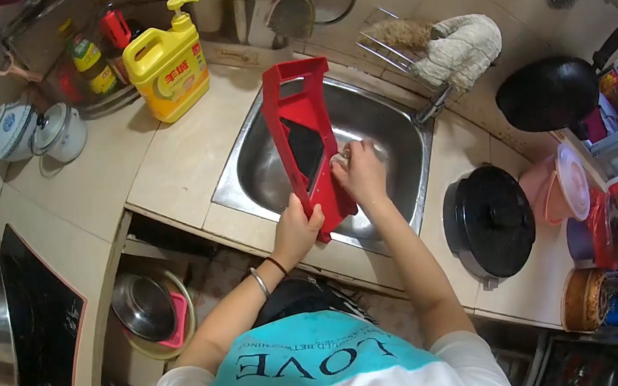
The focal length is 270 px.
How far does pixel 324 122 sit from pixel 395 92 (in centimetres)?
26.0

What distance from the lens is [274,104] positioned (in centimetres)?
36.6

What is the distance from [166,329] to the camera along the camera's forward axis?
0.86 metres

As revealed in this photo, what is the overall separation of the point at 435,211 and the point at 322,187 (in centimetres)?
25.8

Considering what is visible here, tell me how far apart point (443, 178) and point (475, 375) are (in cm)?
45.3

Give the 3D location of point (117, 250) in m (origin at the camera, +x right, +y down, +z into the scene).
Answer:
(-0.409, 0.110, 0.449)

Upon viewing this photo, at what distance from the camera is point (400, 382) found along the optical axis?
7.55 inches

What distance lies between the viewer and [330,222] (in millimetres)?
476

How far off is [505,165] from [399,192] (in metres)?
0.33

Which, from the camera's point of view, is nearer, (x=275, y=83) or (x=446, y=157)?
(x=275, y=83)

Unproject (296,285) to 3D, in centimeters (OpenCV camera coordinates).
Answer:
(-1.9, 14.4, 39.6)

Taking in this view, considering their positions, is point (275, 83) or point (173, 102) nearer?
point (275, 83)

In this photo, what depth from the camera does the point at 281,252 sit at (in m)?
0.41

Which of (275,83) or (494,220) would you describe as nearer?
(275,83)

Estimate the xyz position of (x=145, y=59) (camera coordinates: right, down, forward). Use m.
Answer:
(-0.263, -0.228, 0.334)

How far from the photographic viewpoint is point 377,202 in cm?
41.0

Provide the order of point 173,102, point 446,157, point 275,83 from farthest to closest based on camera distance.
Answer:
point 446,157 > point 173,102 > point 275,83

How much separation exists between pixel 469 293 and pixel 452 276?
6.1 centimetres

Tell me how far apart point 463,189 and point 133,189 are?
2.286 ft

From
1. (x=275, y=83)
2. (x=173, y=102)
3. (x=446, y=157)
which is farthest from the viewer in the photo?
(x=446, y=157)

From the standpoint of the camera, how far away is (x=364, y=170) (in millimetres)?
425

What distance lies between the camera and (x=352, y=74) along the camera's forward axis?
591 millimetres

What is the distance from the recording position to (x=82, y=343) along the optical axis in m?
0.35
